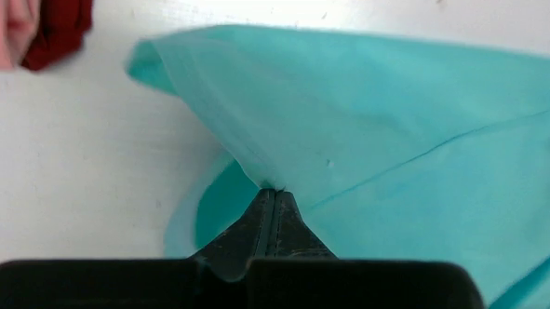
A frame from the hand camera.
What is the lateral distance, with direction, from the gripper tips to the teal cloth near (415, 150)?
Right: 10.8 centimetres.
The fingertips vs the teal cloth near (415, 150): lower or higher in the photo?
Lower.
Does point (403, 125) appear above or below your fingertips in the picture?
Above.
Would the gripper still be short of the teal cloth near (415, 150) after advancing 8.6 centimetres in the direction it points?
Yes.
